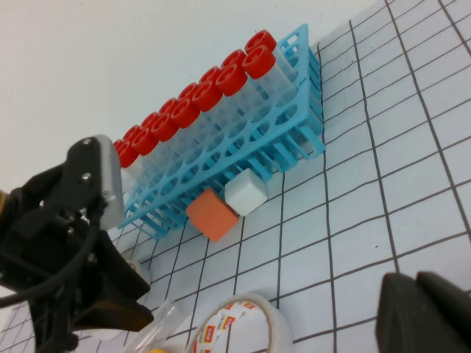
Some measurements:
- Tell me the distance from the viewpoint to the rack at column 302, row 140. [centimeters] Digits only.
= 44.1
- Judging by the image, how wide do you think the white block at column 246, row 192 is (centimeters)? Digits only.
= 4.3
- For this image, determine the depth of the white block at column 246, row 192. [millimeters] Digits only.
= 425
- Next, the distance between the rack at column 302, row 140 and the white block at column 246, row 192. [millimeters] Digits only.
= 77
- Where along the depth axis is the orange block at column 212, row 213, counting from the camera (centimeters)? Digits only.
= 43.2
